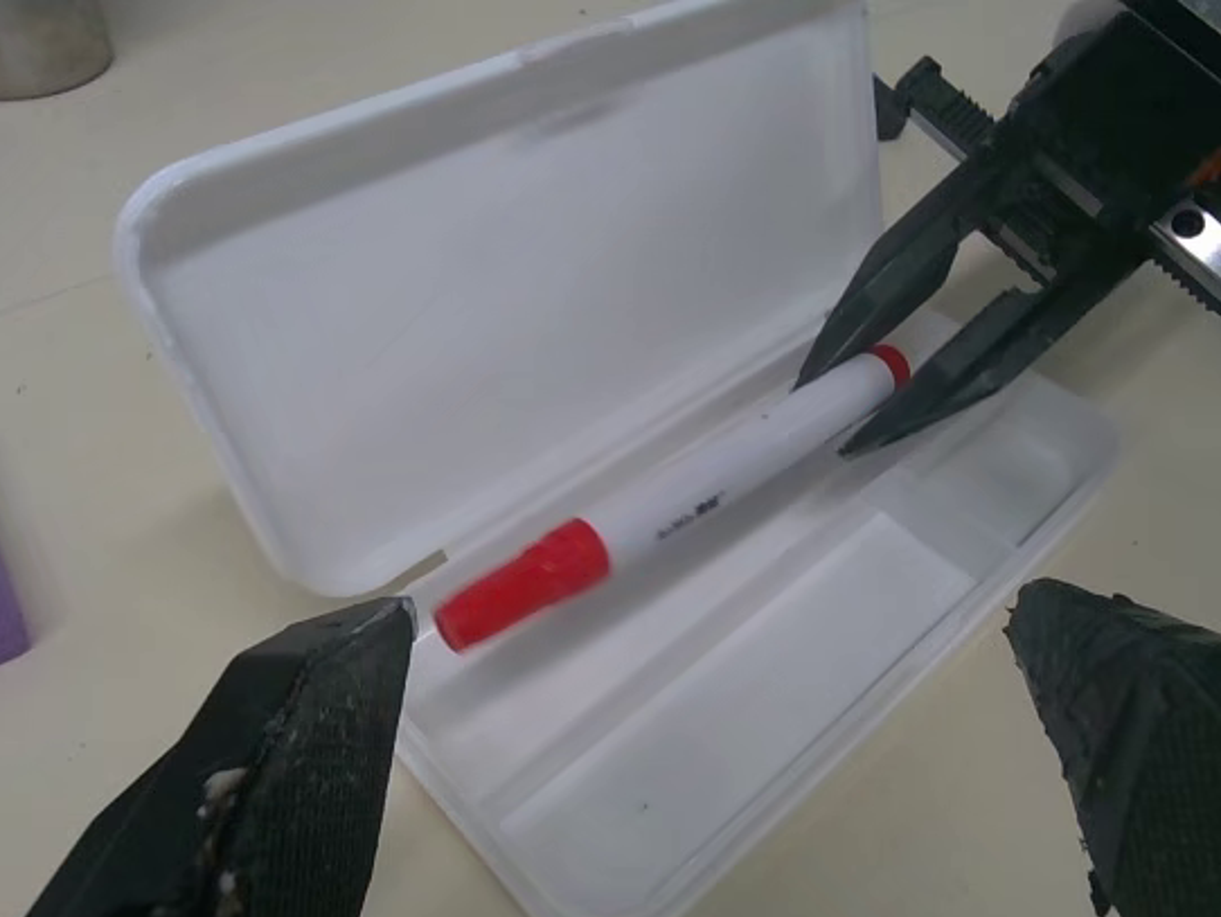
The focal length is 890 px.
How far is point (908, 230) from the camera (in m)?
0.21
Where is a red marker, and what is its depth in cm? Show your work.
Position in the image: (622, 530)
Edge pixels: (440, 635), (909, 365)
Size in pixels = sqrt((909 - 440)**2 + (635 - 365)**2) = 541 px
Physical size ~ 12.8 cm
Distance = focal length * physical size / size in pixels = 890 * 12.8 / 541 = 21.1 cm
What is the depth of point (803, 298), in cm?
25.6
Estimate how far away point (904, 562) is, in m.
0.23
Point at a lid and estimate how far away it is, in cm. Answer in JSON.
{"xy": [422, 298], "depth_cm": 17.7}
